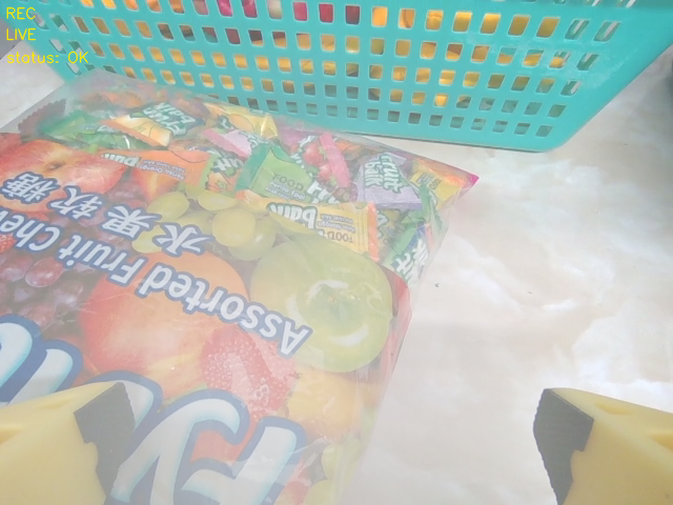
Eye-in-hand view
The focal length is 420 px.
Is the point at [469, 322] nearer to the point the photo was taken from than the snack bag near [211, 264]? no
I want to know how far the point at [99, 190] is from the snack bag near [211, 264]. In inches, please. 1.9 inches
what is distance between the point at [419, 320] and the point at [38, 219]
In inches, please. 5.3 inches
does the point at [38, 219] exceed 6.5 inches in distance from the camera no
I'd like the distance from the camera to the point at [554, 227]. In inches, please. 7.6 inches
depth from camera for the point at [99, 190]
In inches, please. 5.1 inches
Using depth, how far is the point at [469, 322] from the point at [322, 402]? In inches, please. 3.4 inches
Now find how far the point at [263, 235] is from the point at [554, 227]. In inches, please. 5.6 inches
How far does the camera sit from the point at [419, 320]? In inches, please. 6.5 inches
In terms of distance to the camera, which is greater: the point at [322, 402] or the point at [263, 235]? the point at [263, 235]
